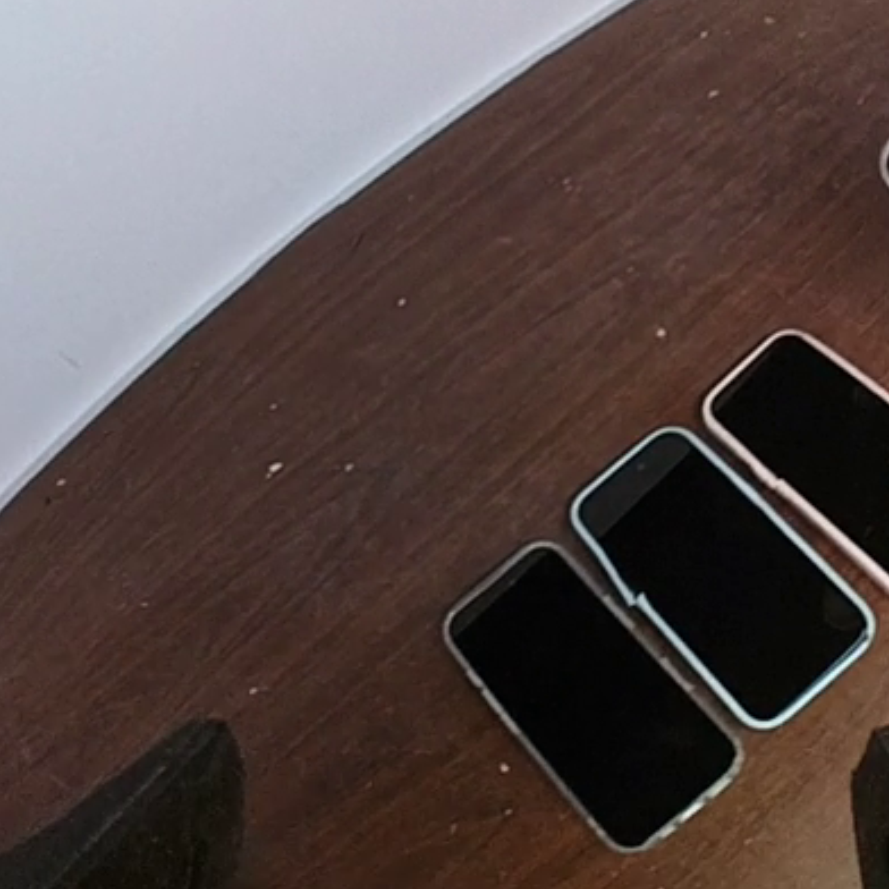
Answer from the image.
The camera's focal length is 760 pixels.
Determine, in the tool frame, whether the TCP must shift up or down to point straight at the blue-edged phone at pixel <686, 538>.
Down

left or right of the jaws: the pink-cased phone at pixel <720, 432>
Right

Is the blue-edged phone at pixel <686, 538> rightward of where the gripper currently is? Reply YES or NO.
YES

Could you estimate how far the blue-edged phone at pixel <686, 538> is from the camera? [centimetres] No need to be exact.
Roughly 36 centimeters

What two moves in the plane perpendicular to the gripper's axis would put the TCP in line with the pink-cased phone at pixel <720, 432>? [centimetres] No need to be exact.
Right: 9 centimeters and down: 9 centimeters

